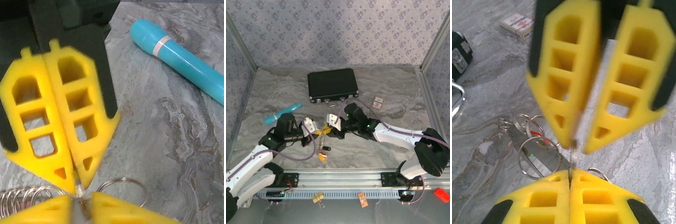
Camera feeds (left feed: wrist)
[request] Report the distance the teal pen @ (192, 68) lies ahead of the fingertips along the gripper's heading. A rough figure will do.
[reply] approximately 273 mm
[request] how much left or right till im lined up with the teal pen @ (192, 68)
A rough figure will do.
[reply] right 169 mm
